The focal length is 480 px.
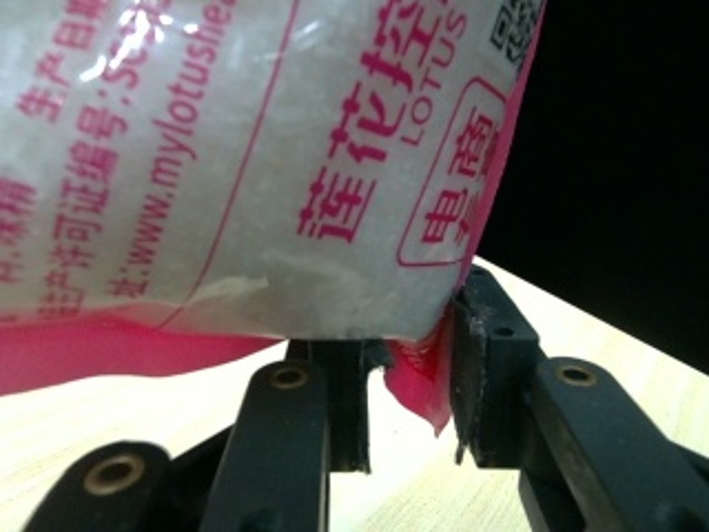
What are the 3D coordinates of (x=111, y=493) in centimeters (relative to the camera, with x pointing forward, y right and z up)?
(5.5, -2.8, -2.6)

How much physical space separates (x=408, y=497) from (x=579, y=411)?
12.8 centimetres

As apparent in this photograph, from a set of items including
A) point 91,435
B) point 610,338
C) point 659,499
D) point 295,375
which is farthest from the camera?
point 610,338

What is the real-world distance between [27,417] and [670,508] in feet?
0.62

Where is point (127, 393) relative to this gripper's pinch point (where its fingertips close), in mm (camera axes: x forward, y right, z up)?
(73, -99, -42)

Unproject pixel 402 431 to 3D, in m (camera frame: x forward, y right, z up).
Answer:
(0.202, 0.020, -0.069)

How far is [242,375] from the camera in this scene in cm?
20.9

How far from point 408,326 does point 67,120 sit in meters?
0.06

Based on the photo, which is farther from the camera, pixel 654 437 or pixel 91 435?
pixel 91 435

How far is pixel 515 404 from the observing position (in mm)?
78

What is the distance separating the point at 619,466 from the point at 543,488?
0.070 ft

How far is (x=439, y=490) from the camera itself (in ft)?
0.59

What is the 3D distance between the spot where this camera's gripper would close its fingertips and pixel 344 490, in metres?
0.09

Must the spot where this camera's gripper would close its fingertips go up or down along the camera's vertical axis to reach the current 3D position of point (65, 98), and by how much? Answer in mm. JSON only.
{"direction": "up", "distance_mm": 26}

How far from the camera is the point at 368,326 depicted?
0.263ft

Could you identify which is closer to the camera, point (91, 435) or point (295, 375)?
point (295, 375)

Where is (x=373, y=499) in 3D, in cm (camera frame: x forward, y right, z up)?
(16.9, 0.7, -8.3)

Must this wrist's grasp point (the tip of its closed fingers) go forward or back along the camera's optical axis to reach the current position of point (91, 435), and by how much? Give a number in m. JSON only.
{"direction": "forward", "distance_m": 0.053}

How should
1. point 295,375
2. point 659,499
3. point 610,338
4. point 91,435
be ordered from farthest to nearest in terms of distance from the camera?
1. point 610,338
2. point 91,435
3. point 295,375
4. point 659,499

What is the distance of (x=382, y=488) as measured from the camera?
0.17m

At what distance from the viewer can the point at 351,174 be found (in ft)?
0.22

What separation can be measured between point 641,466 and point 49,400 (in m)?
0.19

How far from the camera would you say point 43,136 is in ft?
0.18

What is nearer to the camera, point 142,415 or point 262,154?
point 262,154

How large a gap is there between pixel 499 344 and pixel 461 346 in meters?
0.01

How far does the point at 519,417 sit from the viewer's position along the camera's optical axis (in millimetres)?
78

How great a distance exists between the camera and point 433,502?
0.572 ft
